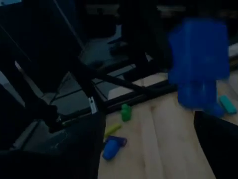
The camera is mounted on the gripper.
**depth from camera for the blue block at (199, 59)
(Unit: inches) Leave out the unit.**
3.8

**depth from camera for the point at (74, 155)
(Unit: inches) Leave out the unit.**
2.7

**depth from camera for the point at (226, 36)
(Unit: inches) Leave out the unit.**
4.0

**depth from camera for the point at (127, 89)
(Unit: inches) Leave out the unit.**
30.4

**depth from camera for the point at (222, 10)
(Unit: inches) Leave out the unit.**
6.6

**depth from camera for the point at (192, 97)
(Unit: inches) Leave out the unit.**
3.9

